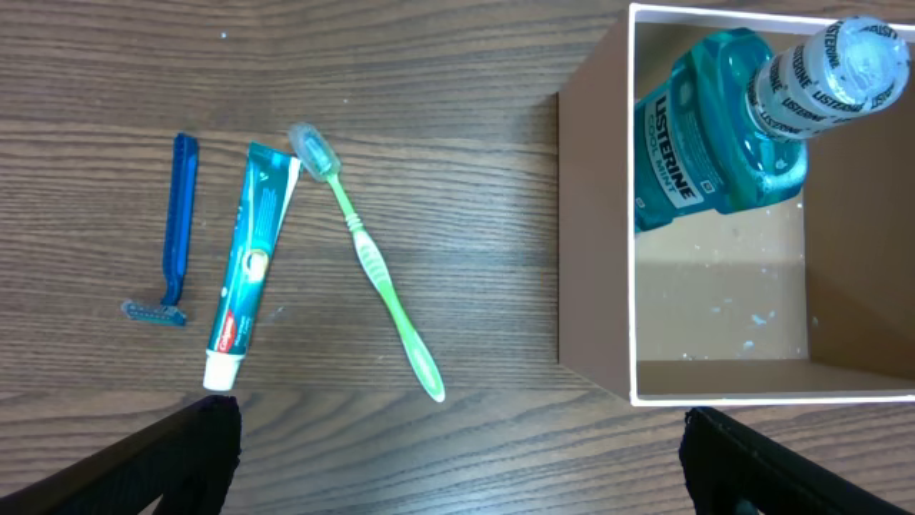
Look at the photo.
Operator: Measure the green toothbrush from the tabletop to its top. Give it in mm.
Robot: Around 25 millimeters.
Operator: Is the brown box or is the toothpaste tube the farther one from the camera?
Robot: The brown box.
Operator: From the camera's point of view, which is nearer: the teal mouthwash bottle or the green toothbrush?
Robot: The teal mouthwash bottle.
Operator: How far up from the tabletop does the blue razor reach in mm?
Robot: Around 26 millimeters.
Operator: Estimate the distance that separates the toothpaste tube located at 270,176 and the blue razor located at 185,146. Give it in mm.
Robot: Around 54 millimeters.
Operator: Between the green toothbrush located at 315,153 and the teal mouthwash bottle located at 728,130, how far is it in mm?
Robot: Around 211 millimeters.
